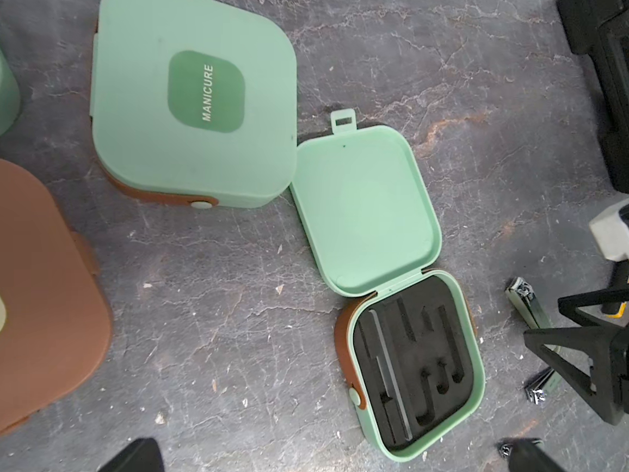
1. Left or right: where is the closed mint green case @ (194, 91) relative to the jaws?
Aligning the TCP with the closed mint green case @ (194, 91) requires a shift to the left.
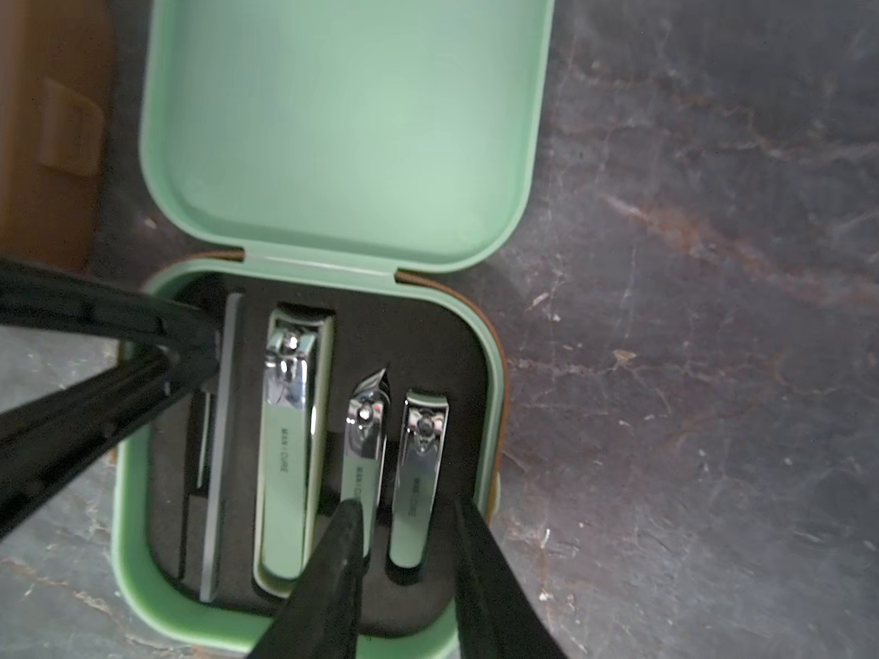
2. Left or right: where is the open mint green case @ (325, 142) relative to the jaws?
Aligning the TCP with the open mint green case @ (325, 142) requires a shift to the left.
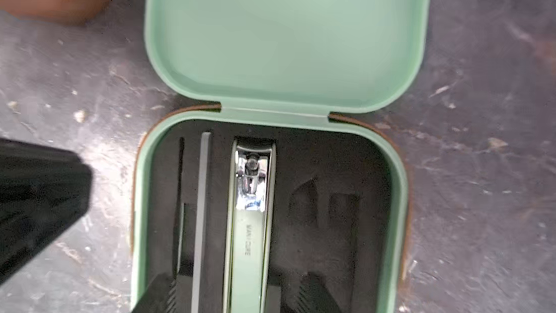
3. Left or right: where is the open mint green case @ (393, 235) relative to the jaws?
Aligning the TCP with the open mint green case @ (393, 235) requires a shift to the right.
